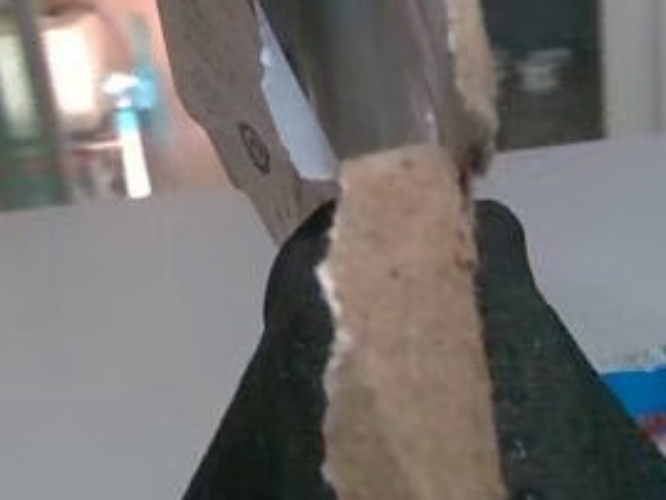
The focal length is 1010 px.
Relative to the camera, the point at (337, 360) sits at a depth of 6.5 cm.
The distance from the point at (511, 261) to the point at (612, 407) is 1.3 cm.
The distance from the camera to the point at (612, 407) comes out to 6.9 cm.
Taking depth into account, the point at (337, 360) and the point at (300, 147) are 4.0 cm apart.
As the crow flies, the point at (464, 308) to the point at (501, 219) is 1.6 cm.
The distance from the camera to the point at (466, 137) is 7.7 cm.
From where the picture was taken, the point at (501, 219) is about 8.1 cm away.
